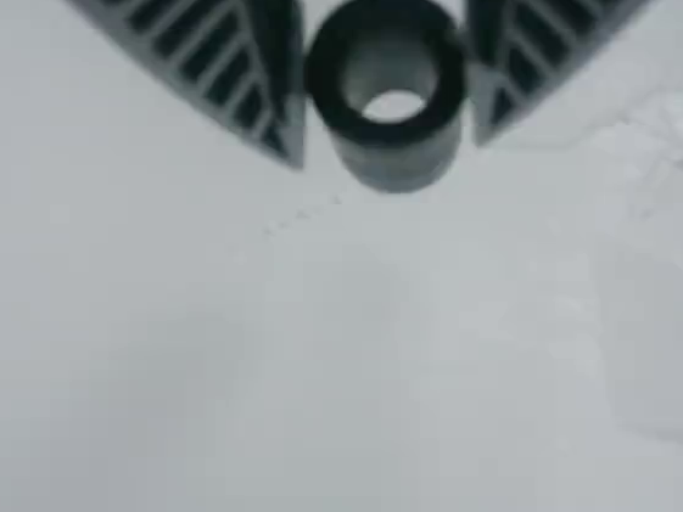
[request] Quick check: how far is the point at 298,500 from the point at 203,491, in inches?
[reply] Roughly 1.4 in in a straight line.
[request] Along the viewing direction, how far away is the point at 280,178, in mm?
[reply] Its depth is about 215 mm.
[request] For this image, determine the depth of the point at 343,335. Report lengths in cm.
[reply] It's roughly 20.7 cm from the lens.
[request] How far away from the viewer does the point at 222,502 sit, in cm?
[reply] 20.5 cm, roughly.
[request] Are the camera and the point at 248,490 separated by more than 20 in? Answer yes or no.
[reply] no
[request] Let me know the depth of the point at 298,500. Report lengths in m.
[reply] The camera is 0.202 m from the point at 298,500.
